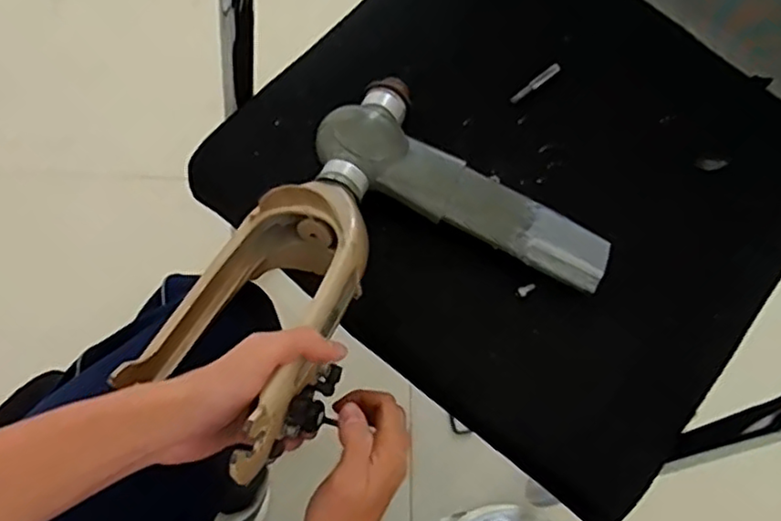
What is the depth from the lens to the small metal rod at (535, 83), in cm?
61.0
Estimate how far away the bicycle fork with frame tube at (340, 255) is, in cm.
48.5
